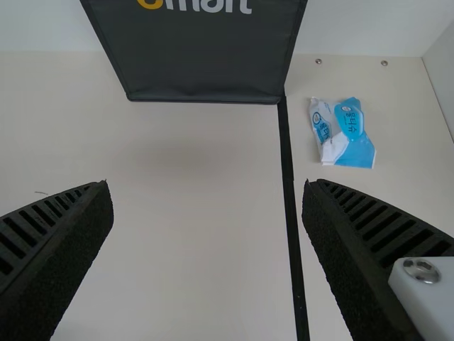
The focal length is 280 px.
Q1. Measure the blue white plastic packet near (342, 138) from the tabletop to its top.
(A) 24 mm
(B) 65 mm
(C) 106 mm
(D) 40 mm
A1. (B)

